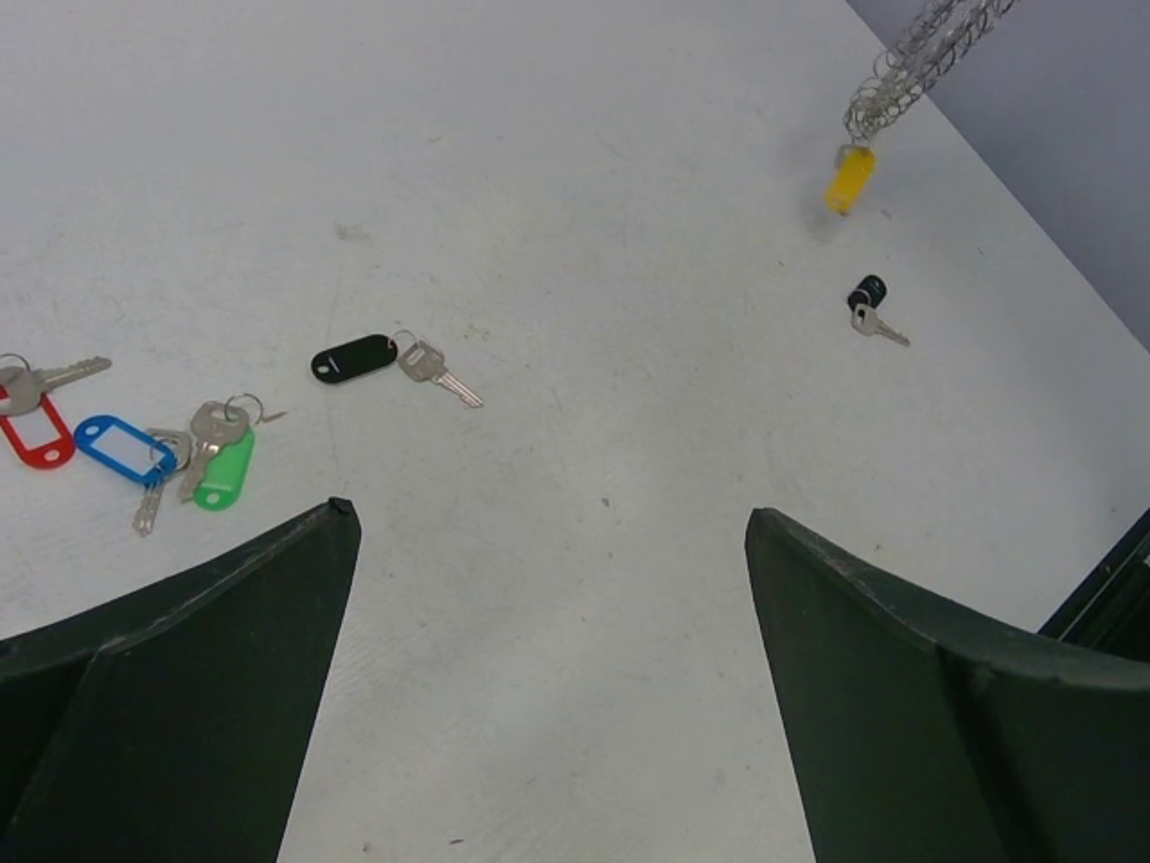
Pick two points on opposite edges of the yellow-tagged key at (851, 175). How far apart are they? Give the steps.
Real span ≈ 5.7 cm
Edges: (839, 212), (861, 146)
Span in pixels = √((861 - 839)² + (212 - 146)²) = 70 px
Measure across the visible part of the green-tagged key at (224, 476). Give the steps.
Real span ≈ 4.5 cm
Edges: (209, 509), (247, 428)
Span in pixels = √((247 - 209)² + (509 - 428)²) = 89 px
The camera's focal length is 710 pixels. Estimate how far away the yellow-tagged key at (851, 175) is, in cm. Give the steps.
Distance from the camera = focal length · real span / span in pixels = 710 · 5.7 / 70 = 57.8 cm
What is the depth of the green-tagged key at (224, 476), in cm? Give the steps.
Distance from the camera = focal length · real span / span in pixels = 710 · 4.5 / 89 = 35.9 cm
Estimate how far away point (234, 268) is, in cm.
39.2
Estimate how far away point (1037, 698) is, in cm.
5.7
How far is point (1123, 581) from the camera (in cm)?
51.8
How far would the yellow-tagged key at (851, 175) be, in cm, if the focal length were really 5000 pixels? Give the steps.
Distance from the camera = focal length · real span / span in pixels = 5000 · 5.7 / 70 = 407.1 cm
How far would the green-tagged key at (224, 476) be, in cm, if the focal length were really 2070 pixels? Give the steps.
Distance from the camera = focal length · real span / span in pixels = 2070 · 4.5 / 89 = 104.7 cm
